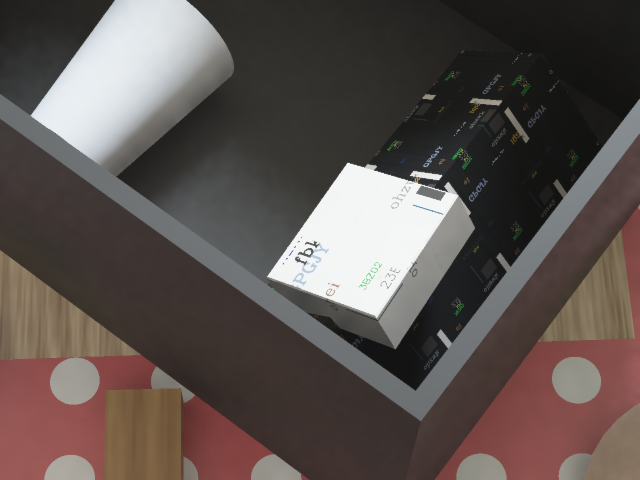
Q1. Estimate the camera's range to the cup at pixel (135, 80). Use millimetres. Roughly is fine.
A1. 900 millimetres

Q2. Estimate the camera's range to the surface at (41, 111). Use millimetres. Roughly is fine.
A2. 901 millimetres

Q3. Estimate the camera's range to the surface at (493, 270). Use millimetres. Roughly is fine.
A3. 880 millimetres

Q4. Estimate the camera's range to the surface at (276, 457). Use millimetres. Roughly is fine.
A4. 893 millimetres

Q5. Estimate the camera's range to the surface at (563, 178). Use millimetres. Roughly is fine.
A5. 902 millimetres

